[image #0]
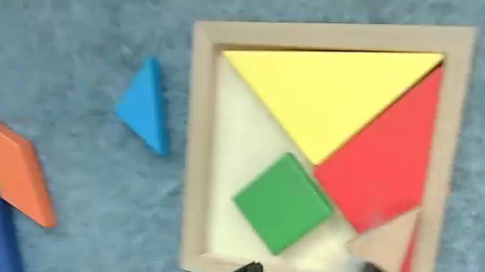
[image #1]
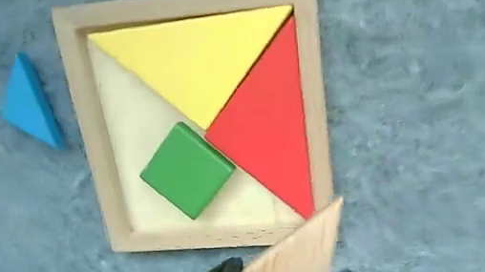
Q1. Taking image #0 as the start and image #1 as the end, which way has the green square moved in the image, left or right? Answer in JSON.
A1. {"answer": "left"}

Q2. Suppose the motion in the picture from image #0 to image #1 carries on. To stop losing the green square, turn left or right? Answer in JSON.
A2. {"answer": "left"}

